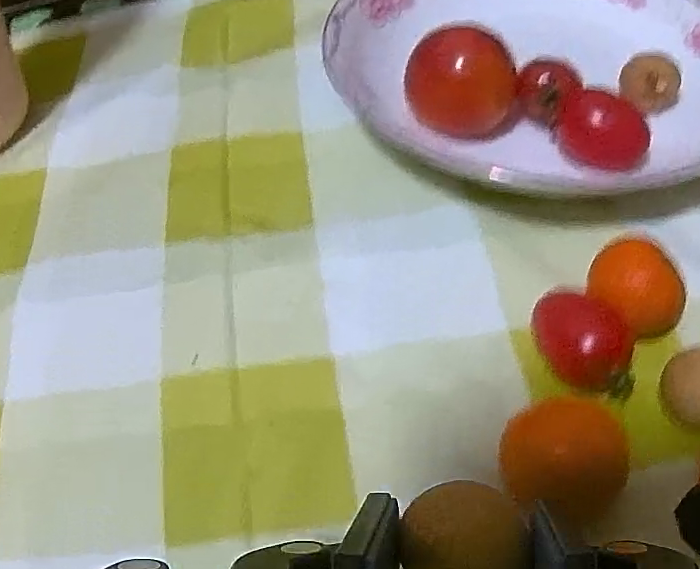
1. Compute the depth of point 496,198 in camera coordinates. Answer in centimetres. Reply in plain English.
The distance between the lens and point 496,198 is 27.4 centimetres.
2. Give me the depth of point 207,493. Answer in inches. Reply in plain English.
Seen from the camera, point 207,493 lies at a depth of 8.1 inches.
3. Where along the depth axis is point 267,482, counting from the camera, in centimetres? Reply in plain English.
The camera sees point 267,482 at a depth of 20.8 centimetres.
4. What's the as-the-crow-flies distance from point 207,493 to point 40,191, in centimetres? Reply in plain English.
The vector from point 207,493 to point 40,191 has a length of 15.9 centimetres.
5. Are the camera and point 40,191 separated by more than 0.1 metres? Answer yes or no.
yes
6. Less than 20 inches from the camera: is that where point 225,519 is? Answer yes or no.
yes
